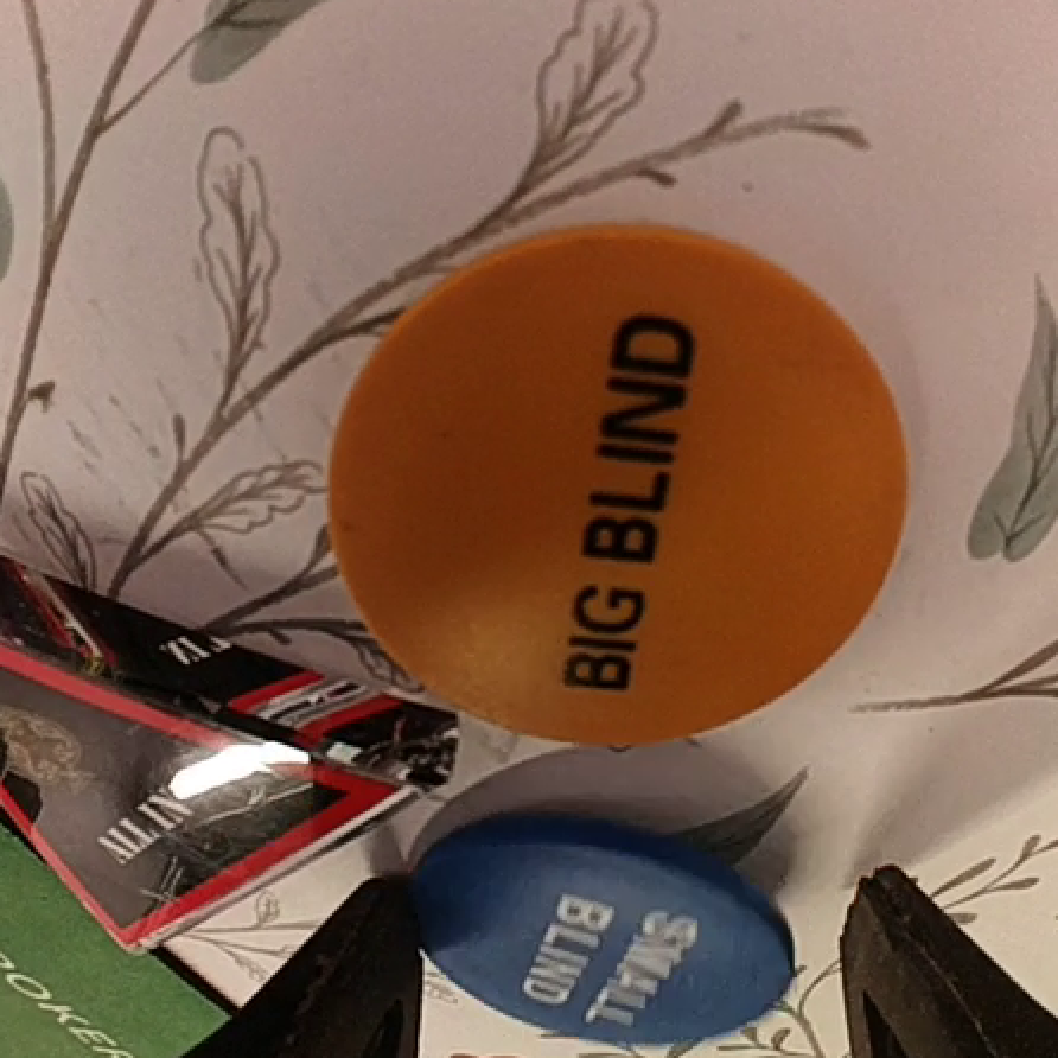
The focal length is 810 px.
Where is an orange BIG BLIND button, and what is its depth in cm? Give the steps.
Position in the image: (617, 482)
Endpoints: (333, 486), (907, 486)
Apparent span = 907 - 333 = 574 px
Actual span ~ 4.7 cm
Depth = focal length * actual span / apparent span = 810 * 4.7 / 574 = 6.6 cm
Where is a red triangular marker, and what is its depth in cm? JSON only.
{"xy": [119, 767], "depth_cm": 6.8}
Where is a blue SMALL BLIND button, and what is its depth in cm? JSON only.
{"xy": [601, 945], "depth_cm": 8.8}
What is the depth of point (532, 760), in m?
0.082
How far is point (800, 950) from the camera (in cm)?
10.4
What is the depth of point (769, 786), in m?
0.086
